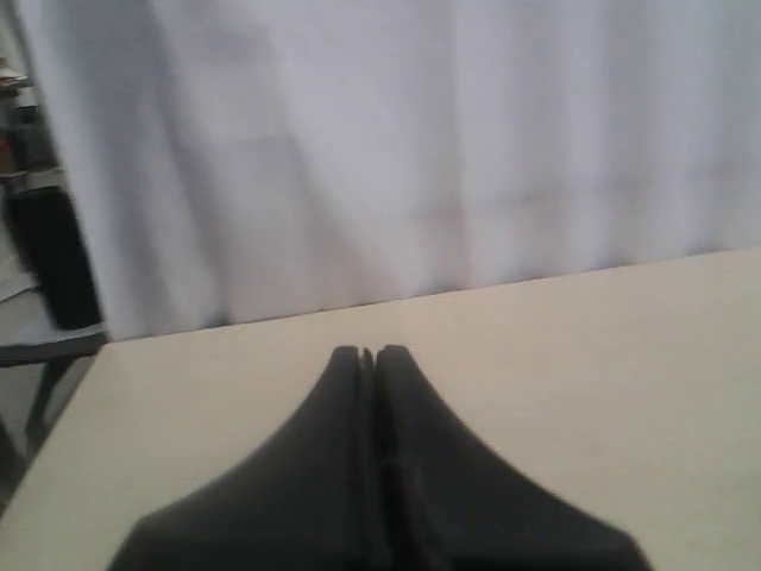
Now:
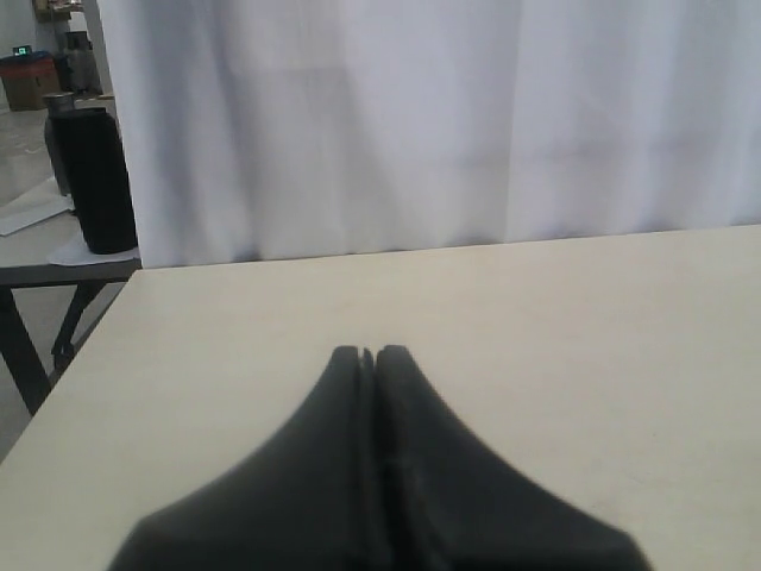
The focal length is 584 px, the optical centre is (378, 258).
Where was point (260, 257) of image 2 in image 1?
[231, 321]
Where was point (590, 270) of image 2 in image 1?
[553, 310]
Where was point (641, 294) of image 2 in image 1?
[603, 331]
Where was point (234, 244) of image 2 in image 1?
[203, 311]
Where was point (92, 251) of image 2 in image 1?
[58, 328]
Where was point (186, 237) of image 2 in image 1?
[152, 307]
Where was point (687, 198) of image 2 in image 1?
[639, 233]
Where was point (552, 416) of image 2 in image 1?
[523, 464]
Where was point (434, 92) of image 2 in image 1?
[388, 150]
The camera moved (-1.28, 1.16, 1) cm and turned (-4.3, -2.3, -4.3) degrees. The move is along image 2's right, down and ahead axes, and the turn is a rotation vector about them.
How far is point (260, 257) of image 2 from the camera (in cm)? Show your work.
In image 1: (231, 321)
Lens distortion: small
Without the rotation = (231, 321) rotated by (4.3, 2.3, 4.3) degrees = (254, 266)
Shift in y = 266 - 257 = 9 px, too small to triangulate
Estimated depth ≈ 71.4 cm
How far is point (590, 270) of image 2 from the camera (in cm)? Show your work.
In image 1: (553, 310)
Lens distortion: small
Without the rotation = (553, 310) rotated by (4.3, 2.3, 4.3) degrees = (575, 280)
Shift in x = 575 - 590 = -15 px
Pixels from centre = 575 - 378 = 197 px
Depth = (focal length * move right - pixels from centre * move ahead) / shift = (584 * (-1.28) - 197 * 1) / (-15) = (-747.52 - 197) / (-15) = -944.52 / (-15) = 63.0 cm
